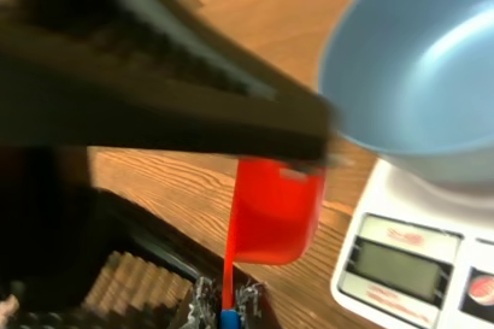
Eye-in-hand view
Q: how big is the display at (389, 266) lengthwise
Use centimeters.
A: I'd put the display at (389, 266) at 5.0 cm.
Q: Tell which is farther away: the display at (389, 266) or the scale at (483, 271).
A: The display is the farther one.
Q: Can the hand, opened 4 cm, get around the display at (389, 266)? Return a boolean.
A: True
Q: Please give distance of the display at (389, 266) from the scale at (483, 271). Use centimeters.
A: The distance is about 5.1 cm.
